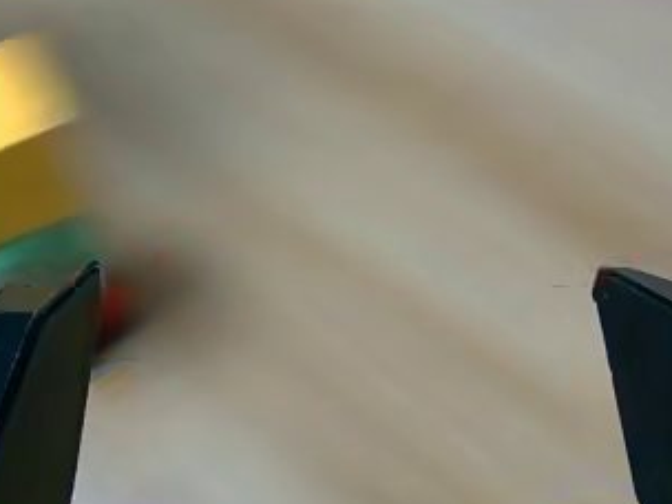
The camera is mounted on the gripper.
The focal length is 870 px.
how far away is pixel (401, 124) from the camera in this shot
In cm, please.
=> 38.6 centimeters
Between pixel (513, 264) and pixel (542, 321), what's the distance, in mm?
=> 27 millimeters
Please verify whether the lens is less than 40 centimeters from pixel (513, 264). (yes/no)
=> Yes
